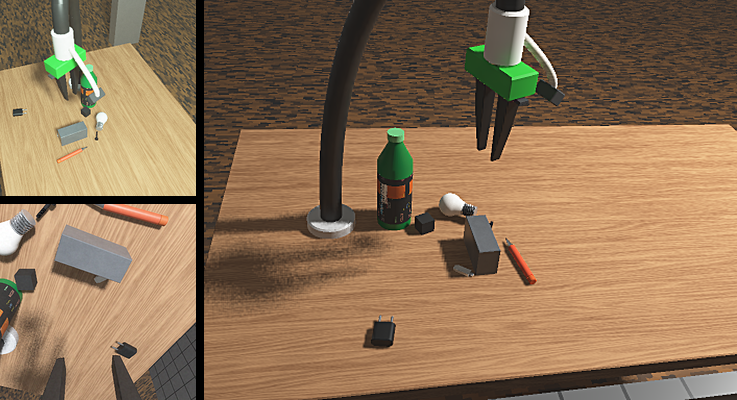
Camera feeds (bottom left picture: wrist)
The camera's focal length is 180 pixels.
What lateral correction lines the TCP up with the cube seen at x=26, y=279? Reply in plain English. I need to move sideways to line up with the cube seen at x=26, y=279, and the move is 96 mm to the left.
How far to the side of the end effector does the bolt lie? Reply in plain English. To line the gripper up with the bolt, it needs to move 51 mm to the left.
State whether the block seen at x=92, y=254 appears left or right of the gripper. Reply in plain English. To line up with the block seen at x=92, y=254, the gripper must shift right.
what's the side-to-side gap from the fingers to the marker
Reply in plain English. Lining my fingers up with the marker takes a sideways move of 67 mm to the right.
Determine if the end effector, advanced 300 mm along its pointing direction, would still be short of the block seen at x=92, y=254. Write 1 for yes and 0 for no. 0
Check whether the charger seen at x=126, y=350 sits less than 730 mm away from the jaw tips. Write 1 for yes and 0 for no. 1
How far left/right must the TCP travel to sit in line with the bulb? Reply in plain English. Measured left/right from the fingertips, the bulb sits 102 mm to the left.
